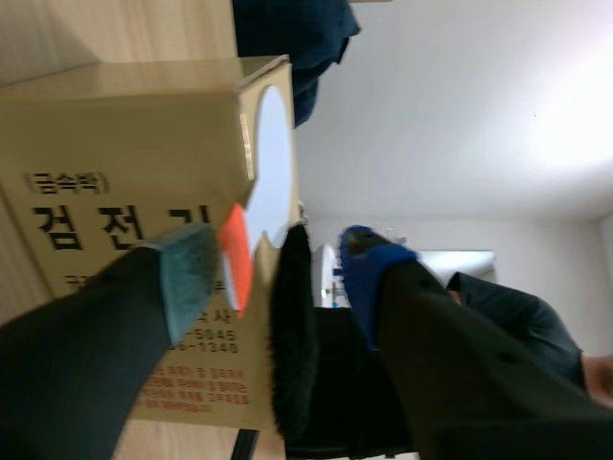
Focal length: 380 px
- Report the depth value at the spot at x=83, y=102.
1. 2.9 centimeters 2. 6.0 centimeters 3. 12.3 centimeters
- 3.
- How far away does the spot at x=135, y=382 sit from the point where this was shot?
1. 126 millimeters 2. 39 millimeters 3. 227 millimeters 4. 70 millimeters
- 4.
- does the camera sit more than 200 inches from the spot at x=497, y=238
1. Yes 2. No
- 2.
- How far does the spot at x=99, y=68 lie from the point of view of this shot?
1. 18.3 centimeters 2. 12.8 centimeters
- 1.
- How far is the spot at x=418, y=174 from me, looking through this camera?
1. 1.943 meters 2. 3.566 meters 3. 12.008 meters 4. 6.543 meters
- 1.
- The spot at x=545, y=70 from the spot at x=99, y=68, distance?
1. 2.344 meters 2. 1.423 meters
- 2.
